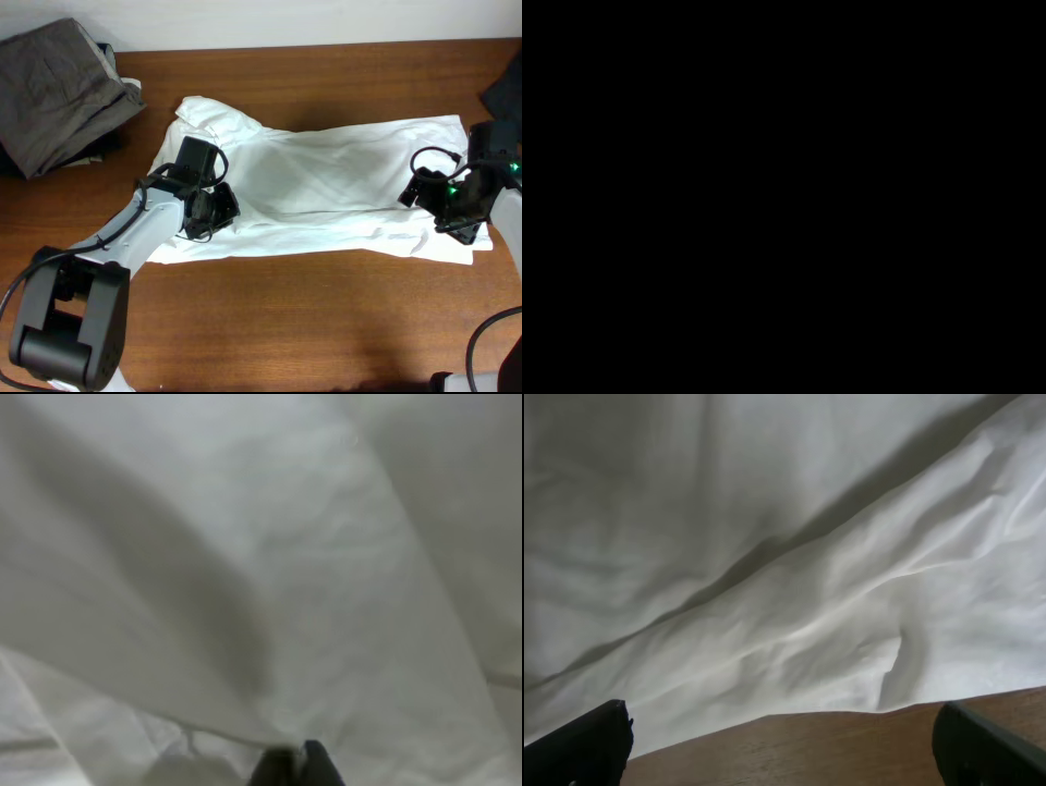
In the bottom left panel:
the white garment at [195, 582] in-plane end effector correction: 2 cm to the left, 3 cm up
